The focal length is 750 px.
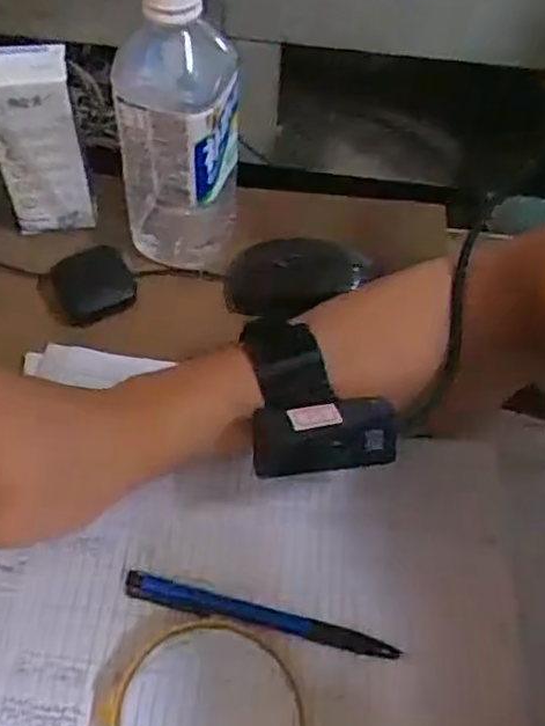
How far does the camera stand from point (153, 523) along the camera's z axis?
0.400 meters

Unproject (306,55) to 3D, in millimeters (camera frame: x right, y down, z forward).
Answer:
(55, -504, 1195)

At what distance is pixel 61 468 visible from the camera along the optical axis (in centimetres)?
35.3

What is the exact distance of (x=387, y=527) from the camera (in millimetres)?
416

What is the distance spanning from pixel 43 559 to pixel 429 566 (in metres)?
0.197

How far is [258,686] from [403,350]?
0.178 meters

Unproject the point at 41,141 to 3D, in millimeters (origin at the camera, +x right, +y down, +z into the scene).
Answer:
(-147, -141, 465)

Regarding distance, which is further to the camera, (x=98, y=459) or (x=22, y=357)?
(x=22, y=357)

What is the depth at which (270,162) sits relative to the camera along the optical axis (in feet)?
4.631

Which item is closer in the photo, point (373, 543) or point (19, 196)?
point (373, 543)

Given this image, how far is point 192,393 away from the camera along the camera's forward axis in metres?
0.383

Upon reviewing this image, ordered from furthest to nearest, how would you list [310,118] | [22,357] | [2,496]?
[310,118], [22,357], [2,496]

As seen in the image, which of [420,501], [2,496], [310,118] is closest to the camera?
[2,496]

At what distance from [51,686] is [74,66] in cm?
125.2

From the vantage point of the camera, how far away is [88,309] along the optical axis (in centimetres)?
49.0

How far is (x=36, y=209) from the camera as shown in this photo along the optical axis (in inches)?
19.91

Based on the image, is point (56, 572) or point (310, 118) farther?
point (310, 118)

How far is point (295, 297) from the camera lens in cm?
48.9

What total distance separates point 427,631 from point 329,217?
0.299 metres

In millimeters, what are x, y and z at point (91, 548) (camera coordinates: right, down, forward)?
(-91, 92, 388)

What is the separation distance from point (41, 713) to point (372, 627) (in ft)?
0.517

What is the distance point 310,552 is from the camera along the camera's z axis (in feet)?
1.326

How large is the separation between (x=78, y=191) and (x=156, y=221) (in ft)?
0.193
